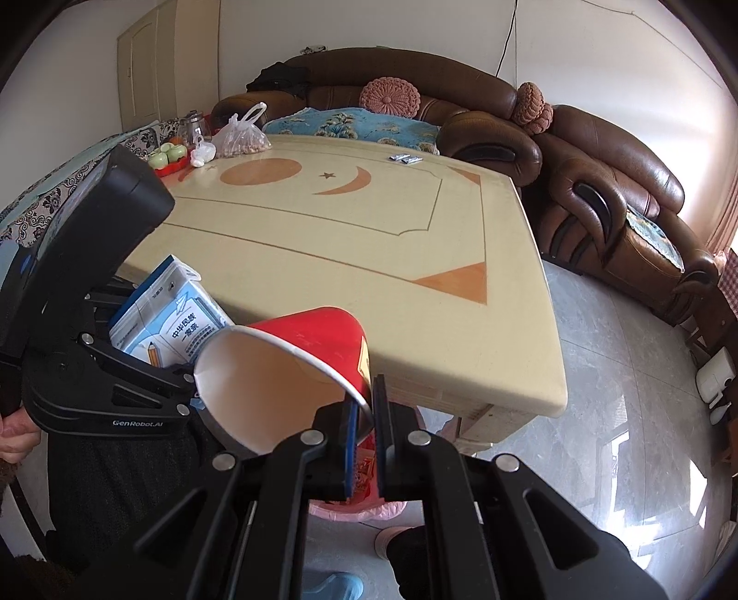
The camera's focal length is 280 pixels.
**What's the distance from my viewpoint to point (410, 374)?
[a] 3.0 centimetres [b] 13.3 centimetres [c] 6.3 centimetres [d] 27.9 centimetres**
d

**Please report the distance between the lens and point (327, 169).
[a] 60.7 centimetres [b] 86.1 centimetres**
a

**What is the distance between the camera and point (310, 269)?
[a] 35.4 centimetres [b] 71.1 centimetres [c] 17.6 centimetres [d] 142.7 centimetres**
a

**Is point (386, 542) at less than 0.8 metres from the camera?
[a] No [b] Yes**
b

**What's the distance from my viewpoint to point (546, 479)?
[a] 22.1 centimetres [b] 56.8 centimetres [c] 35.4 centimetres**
b

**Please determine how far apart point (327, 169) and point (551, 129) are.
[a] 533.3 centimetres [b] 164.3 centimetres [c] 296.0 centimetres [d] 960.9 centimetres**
b

